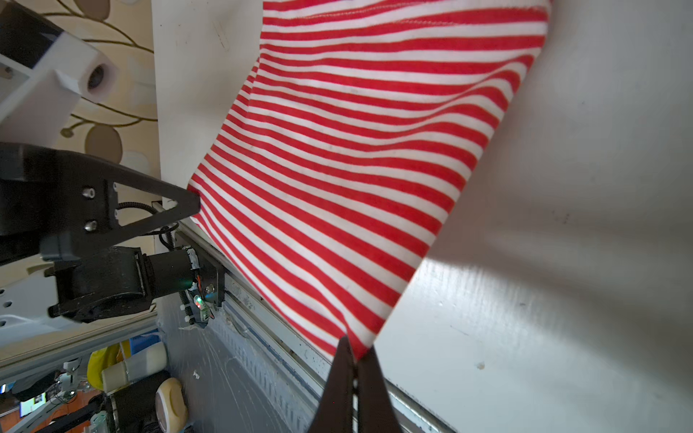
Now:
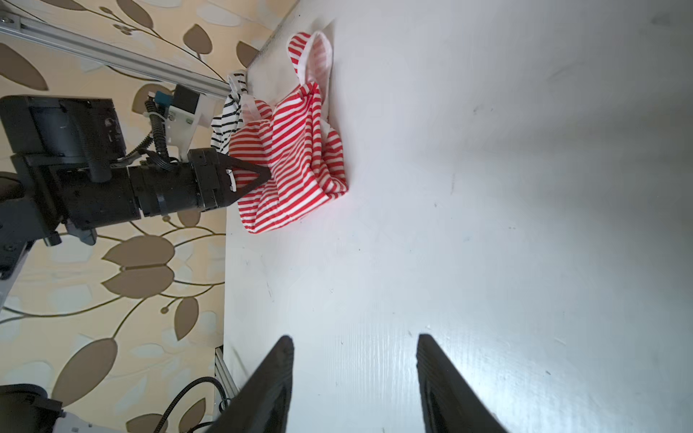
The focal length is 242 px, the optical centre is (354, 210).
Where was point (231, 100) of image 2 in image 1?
out of view
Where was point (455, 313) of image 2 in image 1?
out of view
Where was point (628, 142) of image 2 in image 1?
out of view
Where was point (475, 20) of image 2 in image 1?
out of view
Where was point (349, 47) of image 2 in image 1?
out of view
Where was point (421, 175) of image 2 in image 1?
out of view
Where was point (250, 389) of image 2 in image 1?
on the gripper
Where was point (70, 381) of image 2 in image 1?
out of view
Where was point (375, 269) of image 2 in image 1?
out of view
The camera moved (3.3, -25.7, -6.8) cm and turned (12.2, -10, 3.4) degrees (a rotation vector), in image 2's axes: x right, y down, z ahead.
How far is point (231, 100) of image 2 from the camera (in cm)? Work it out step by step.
Match in image 1: out of view, so can't triangulate
Estimated depth ~ 50.7 cm
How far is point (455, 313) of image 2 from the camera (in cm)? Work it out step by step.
Match in image 1: out of view, so can't triangulate
Estimated depth ~ 17.2 cm
